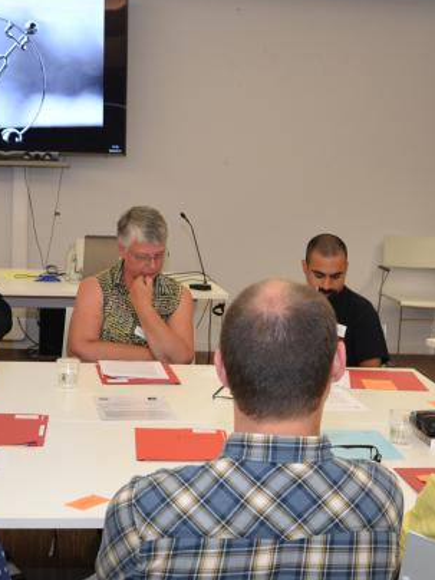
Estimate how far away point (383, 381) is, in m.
3.89
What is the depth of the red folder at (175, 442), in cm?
293.8
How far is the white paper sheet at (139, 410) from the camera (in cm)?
329.5
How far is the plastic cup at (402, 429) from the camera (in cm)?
313.1
